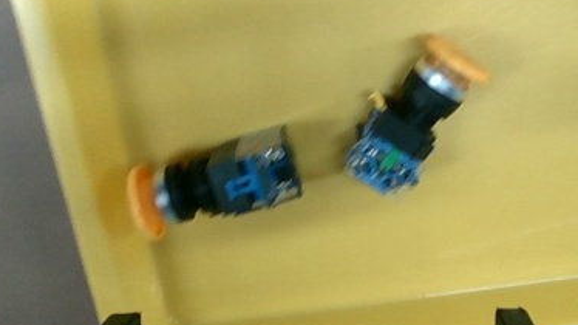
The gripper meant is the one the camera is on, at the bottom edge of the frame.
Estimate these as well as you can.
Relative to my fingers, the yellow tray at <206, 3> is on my left.
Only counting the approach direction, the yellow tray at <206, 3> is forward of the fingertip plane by 5.7 inches.
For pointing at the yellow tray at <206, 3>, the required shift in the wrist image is up.
